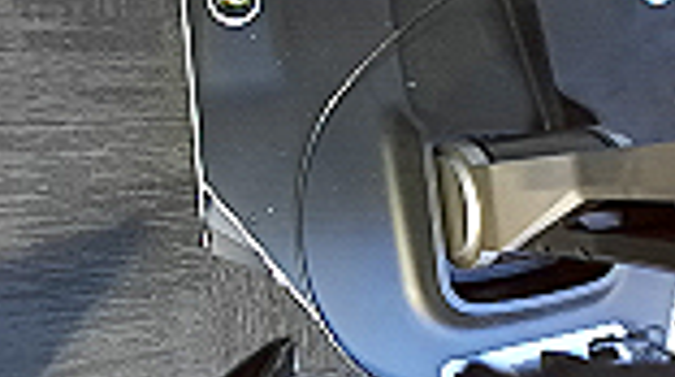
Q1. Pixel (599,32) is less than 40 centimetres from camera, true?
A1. No

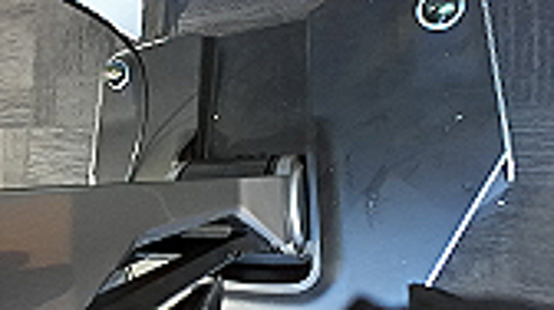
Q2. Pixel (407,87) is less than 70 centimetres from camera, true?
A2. Yes

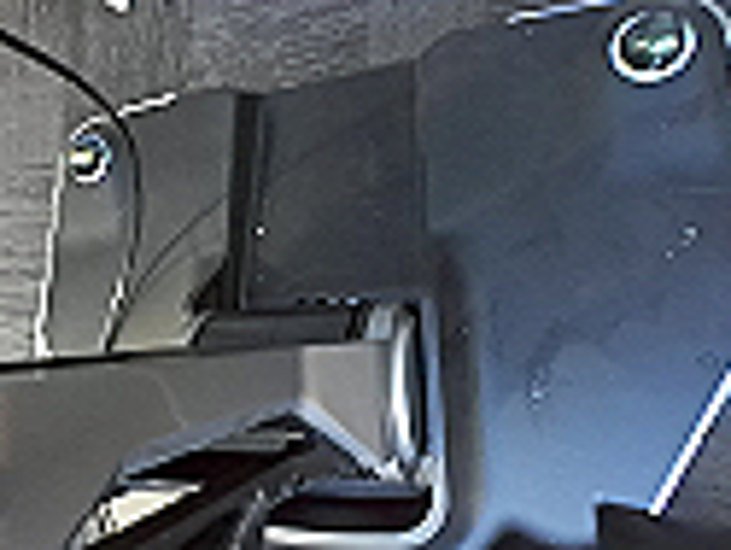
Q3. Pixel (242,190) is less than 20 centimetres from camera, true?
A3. No

